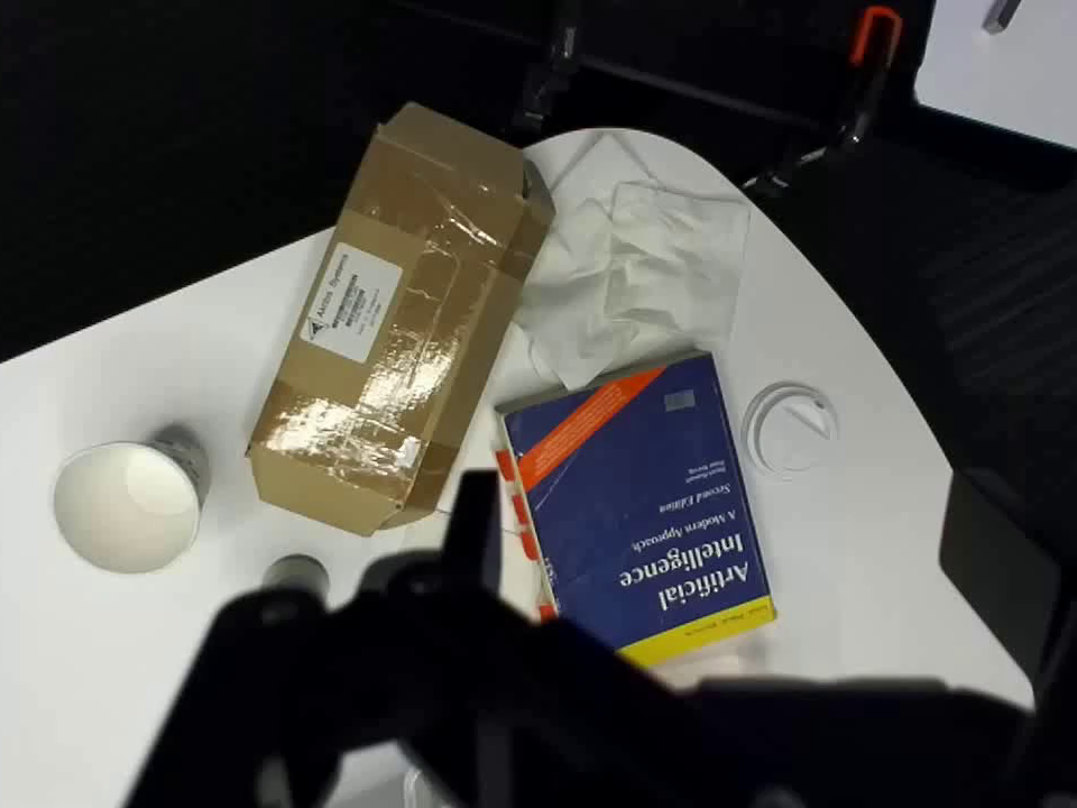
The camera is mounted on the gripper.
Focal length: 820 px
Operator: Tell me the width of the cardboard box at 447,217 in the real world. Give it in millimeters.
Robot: My estimate is 145mm.
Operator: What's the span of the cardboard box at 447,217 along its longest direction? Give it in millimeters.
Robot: Looks like 319mm.
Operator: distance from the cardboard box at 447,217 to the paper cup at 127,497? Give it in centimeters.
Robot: 32.0cm
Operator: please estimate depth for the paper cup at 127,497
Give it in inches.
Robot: Looks like 24.4in.
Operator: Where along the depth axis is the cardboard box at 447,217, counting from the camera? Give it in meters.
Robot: The camera is 0.612m from the cardboard box at 447,217.
